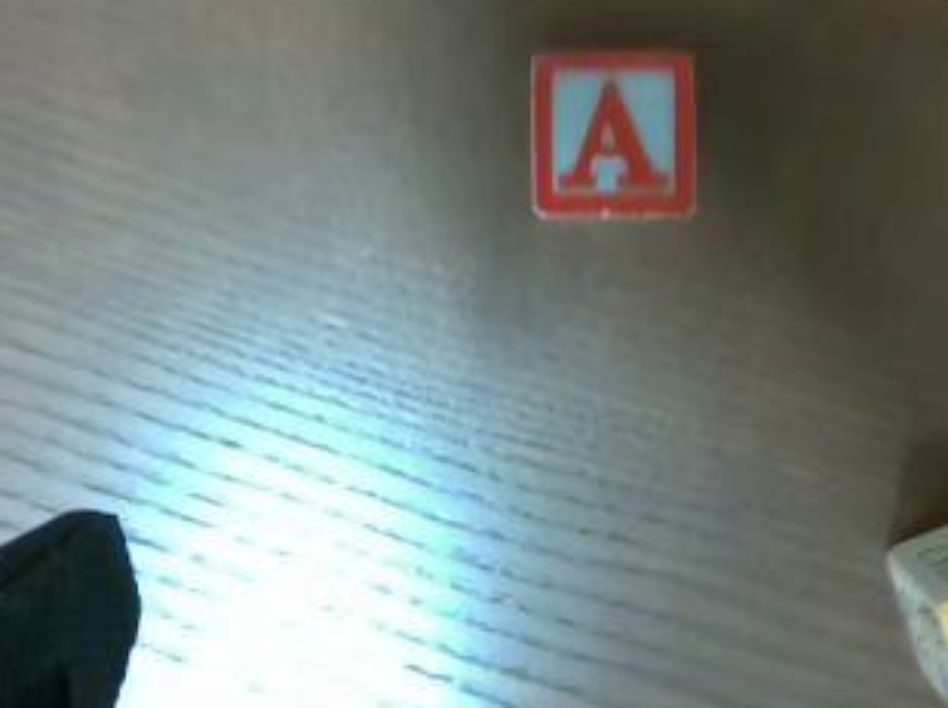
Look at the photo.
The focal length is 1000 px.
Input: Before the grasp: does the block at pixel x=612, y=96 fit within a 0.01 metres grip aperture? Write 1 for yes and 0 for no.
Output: 0
